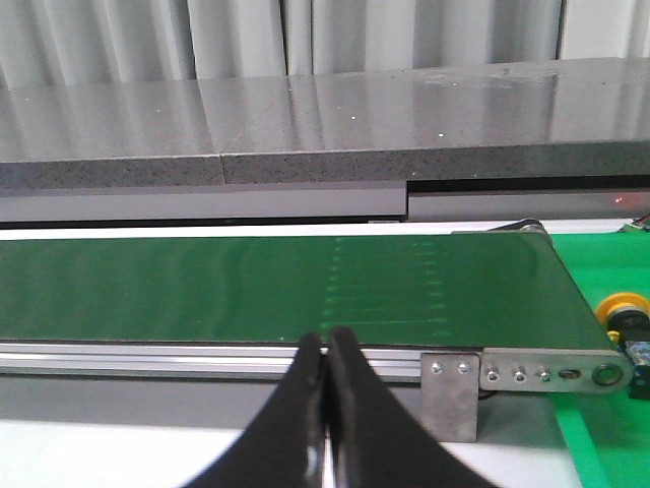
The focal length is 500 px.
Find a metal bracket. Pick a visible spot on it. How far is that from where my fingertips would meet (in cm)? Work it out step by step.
Where the fingertips would meet: at (331, 368), depth ~ 11.7 cm
Metal bracket: at (450, 373), depth ~ 29.2 cm
Forward = object depth - fingertip depth = 29.2 - 11.7 = 17.5 cm
Right of the fingertips ~ 7.0 cm
Down from the fingertips ~ 5.0 cm
Total distance = sqrt(forward**2 + right**2 + down**2) = sqrt(17.5**2 + 7.0**2 + 5.0**2) = 19.5 cm
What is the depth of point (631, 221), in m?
0.546
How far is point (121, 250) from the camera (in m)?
0.436
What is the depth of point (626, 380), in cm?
27.5
